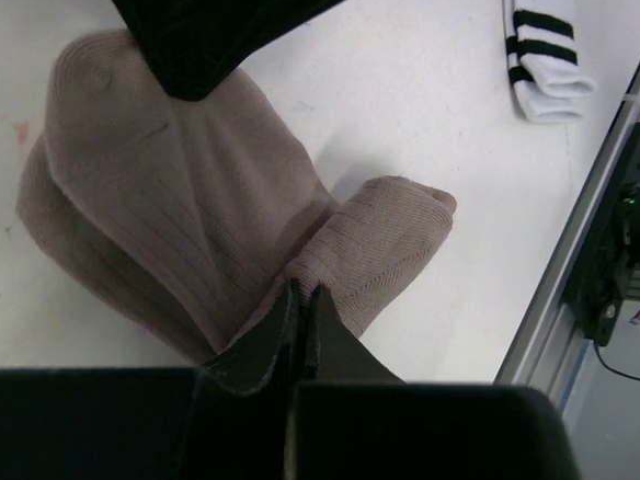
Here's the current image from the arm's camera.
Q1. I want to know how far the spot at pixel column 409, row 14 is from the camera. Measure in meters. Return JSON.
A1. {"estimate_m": 0.209}

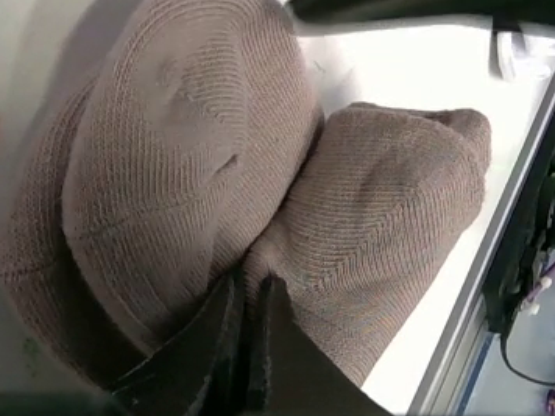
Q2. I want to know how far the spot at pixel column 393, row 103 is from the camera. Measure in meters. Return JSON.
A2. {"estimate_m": 0.215}

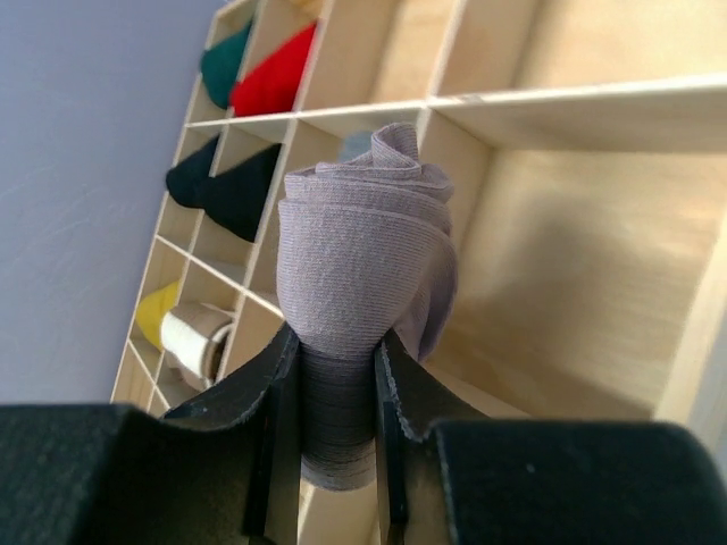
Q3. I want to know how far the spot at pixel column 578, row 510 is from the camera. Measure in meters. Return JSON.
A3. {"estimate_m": 0.030}

